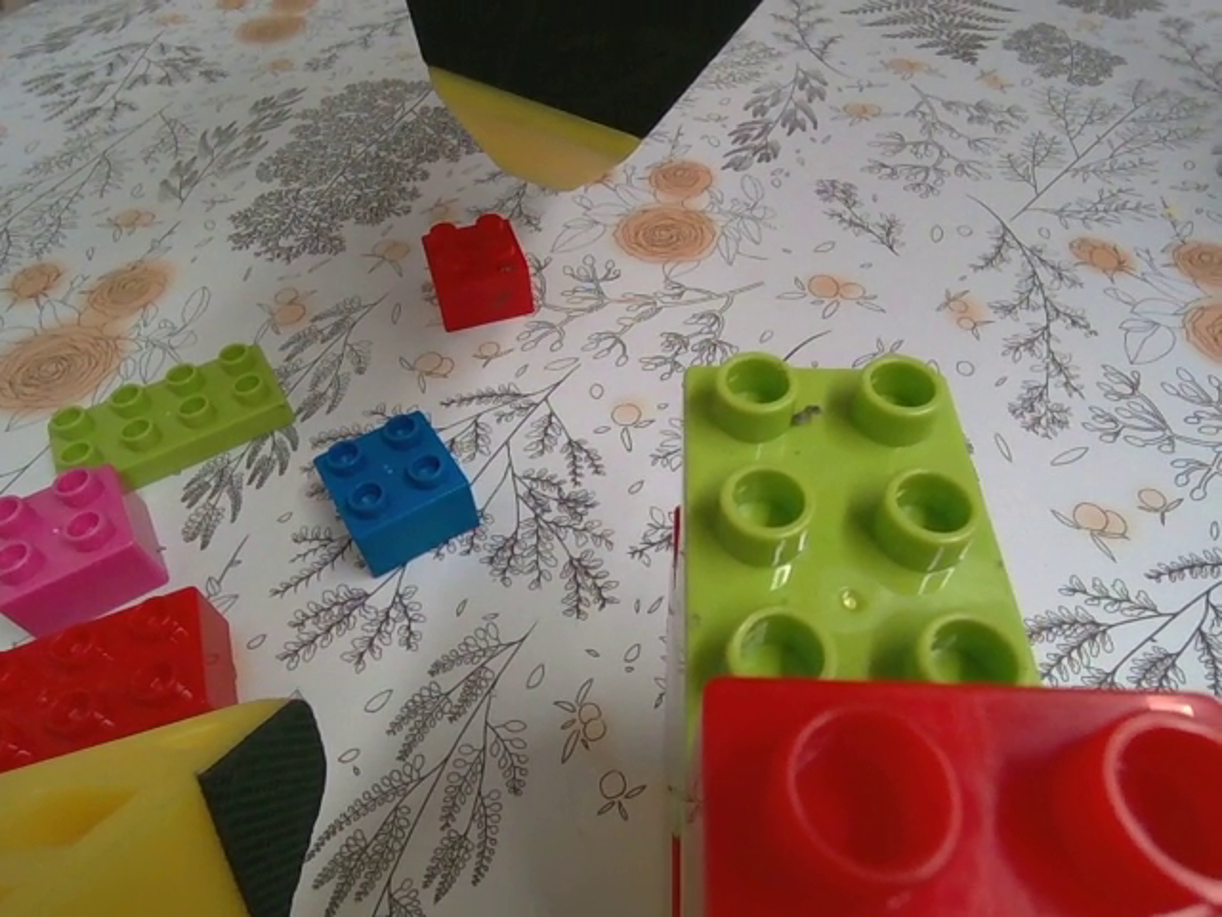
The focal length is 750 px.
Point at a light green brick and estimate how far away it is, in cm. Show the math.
Pixel: (850, 518)
Endpoints: (685, 549), (983, 504)
Apparent size = sqrt((983 - 685)**2 + (549 - 504)**2) = 301 px
Real size ~ 2.9 cm
Distance from the camera = focal length * real size / apparent size = 750 * 2.9 / 301 = 7.2 cm
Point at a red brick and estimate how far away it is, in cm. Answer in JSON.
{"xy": [955, 805], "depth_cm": 4.3}
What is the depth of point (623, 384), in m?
0.24
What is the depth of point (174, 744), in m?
0.08
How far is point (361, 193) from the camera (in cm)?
31.2
